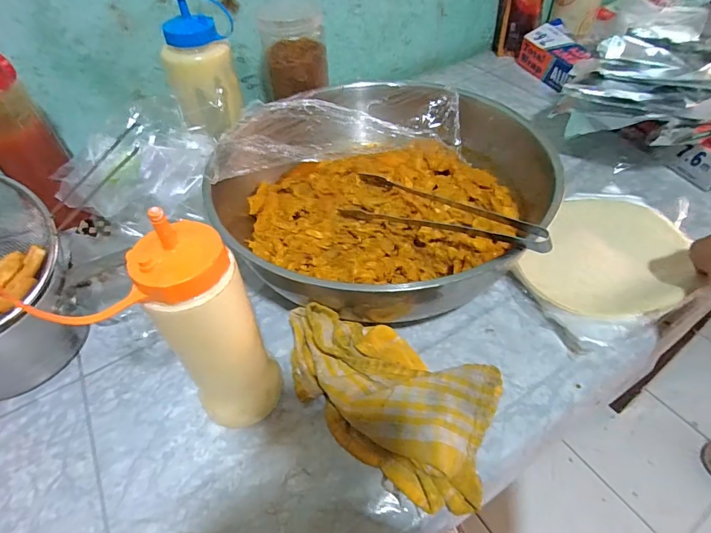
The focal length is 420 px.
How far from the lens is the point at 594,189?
54.4cm

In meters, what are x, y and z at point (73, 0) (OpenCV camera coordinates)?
(-0.342, -0.323, 0.506)

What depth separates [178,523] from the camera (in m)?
0.33

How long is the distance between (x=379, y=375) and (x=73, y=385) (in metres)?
0.31

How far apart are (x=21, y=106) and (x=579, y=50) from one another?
86.7 cm

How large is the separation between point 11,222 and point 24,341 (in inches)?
12.24

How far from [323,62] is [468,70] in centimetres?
40.8

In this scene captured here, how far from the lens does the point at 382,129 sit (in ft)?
1.77

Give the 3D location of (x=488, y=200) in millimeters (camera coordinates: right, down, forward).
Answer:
(155, -76, 484)

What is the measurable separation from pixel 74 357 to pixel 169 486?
187mm

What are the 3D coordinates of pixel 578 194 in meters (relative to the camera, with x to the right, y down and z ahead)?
(0.281, -0.091, 0.526)

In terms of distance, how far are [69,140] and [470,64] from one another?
2.458 ft

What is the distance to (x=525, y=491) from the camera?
1003 millimetres

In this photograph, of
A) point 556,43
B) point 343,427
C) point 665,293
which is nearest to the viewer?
point 343,427

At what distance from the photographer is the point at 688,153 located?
0.57 m

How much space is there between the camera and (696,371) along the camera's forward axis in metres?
1.02

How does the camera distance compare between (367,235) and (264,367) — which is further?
(367,235)

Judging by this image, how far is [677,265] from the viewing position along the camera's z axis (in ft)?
1.44

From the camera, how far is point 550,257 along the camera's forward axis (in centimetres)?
46.3

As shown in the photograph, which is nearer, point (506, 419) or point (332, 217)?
point (506, 419)

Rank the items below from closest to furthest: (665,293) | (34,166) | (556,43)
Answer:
(665,293)
(34,166)
(556,43)

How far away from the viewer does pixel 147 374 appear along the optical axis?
1.398 ft

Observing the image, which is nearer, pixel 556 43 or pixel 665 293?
pixel 665 293
